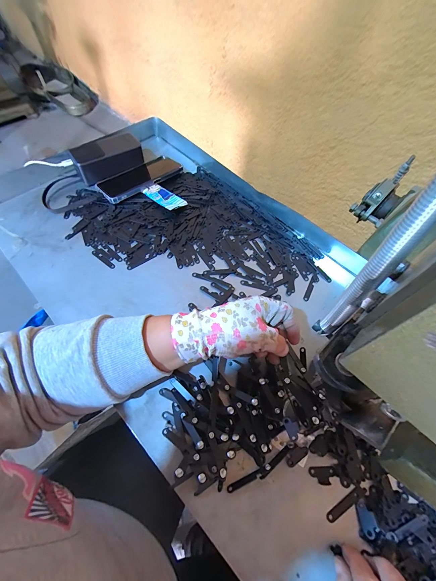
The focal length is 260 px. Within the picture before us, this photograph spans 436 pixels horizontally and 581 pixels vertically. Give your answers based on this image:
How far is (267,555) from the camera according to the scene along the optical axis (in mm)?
252

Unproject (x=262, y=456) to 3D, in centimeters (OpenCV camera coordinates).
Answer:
(4.9, 18.4, 28.4)

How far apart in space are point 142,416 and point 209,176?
1.491ft

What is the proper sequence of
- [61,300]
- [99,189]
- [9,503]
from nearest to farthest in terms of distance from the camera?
1. [9,503]
2. [61,300]
3. [99,189]

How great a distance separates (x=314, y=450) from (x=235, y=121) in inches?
56.98

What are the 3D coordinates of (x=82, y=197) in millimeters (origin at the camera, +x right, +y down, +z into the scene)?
(-253, -174, 482)

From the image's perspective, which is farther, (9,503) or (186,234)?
(186,234)

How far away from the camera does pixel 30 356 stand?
262 millimetres

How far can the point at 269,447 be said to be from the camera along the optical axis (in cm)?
29.0

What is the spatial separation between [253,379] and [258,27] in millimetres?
1289

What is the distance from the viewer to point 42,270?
40.4 cm

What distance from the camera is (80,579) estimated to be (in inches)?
8.32

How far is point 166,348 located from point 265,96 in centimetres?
123.6

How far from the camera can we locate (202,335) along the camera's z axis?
0.268m

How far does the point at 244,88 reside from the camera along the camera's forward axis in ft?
3.838

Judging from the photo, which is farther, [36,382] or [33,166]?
[33,166]

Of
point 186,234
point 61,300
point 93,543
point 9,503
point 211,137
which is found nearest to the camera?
point 9,503

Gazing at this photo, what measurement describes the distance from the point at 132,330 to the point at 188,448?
0.142 m

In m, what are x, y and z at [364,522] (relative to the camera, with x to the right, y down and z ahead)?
(0.150, 0.237, 0.263)

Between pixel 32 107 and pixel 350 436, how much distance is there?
2951 mm

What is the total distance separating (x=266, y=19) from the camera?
3.091ft

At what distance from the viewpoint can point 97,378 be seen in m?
0.258

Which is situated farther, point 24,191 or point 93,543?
point 24,191
